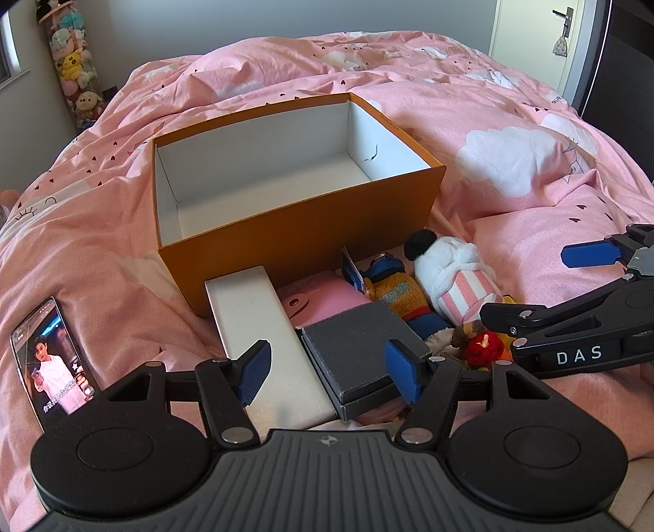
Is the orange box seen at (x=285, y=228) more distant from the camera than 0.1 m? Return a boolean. true
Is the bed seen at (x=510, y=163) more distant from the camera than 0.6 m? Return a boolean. false
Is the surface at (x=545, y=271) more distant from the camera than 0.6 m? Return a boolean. false
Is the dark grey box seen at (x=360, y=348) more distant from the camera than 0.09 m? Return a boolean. true
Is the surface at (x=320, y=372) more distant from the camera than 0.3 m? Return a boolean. false
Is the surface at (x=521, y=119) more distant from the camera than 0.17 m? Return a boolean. true
